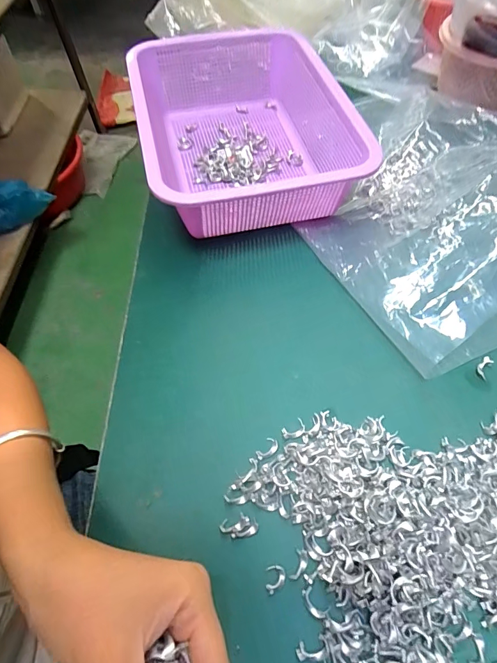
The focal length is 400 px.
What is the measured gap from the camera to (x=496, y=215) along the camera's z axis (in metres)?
0.33

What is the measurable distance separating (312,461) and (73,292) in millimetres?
1171

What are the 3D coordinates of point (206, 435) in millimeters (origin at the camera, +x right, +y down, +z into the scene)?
(-33, 82, 317)

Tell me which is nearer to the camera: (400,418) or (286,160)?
(400,418)

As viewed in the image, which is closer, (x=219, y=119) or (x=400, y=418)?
(x=400, y=418)

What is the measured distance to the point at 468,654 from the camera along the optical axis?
24.0 centimetres

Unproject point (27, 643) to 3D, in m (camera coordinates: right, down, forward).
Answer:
(-0.159, 0.225, 0.287)

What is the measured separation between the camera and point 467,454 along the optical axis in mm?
301

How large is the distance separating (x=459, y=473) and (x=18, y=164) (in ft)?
4.53

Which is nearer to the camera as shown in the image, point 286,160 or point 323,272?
point 323,272

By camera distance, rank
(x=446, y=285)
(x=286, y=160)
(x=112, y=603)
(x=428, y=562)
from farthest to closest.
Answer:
1. (x=286, y=160)
2. (x=446, y=285)
3. (x=428, y=562)
4. (x=112, y=603)

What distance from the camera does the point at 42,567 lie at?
0.18 metres

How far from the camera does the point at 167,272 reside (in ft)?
1.34

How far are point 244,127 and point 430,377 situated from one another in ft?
1.25

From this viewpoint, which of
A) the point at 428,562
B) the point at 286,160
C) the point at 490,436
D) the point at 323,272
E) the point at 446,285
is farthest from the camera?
the point at 286,160

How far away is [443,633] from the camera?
0.24 meters

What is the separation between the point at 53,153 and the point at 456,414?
130.8 cm

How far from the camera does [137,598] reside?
0.18 m

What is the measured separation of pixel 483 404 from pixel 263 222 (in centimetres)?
26.4

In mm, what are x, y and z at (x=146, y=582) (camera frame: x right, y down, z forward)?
(-48, 117, 187)

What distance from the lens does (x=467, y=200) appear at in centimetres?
35.5

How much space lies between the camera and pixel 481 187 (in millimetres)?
351

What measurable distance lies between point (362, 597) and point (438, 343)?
0.642 feet
